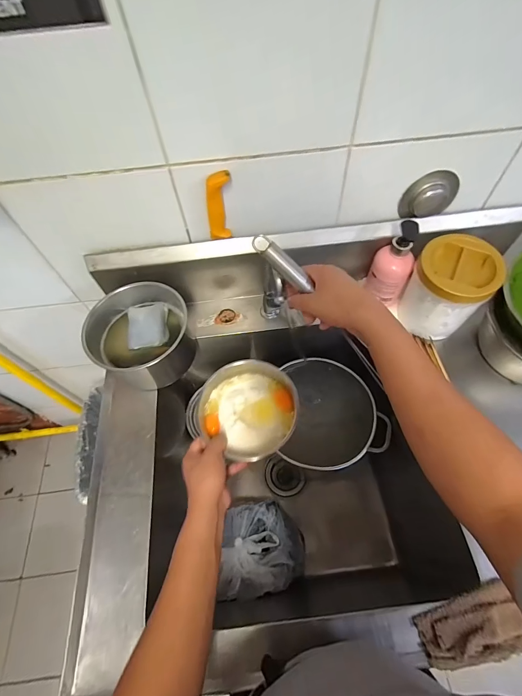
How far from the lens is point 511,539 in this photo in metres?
0.291

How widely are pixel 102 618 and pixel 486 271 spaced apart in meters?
0.870

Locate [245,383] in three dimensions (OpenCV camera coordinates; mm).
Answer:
(-29, 67, 602)

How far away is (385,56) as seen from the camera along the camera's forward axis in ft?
2.328

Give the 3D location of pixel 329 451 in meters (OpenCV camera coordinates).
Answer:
(0.160, 0.240, 0.745)

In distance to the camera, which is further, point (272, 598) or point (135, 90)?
point (272, 598)

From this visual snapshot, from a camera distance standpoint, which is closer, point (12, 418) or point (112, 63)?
point (112, 63)

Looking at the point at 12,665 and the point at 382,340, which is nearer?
the point at 382,340

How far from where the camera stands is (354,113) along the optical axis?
1.628ft

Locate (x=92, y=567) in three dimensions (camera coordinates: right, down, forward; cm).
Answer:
(-27.5, 35.9, 52.3)

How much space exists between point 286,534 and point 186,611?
18.26 inches

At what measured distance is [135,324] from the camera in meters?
0.654

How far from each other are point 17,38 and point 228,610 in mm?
995

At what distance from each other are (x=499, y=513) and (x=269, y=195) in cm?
58.2

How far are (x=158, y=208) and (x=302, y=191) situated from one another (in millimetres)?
274

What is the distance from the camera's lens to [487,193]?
2.079ft

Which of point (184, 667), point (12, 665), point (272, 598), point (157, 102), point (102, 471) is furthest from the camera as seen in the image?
point (12, 665)

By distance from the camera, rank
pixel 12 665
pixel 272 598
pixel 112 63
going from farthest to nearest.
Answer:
pixel 12 665 > pixel 272 598 > pixel 112 63

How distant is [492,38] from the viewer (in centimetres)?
58.0

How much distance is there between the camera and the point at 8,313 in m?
0.851

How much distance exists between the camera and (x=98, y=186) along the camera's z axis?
1.829 feet

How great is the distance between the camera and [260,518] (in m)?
0.792

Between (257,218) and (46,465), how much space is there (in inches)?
62.42
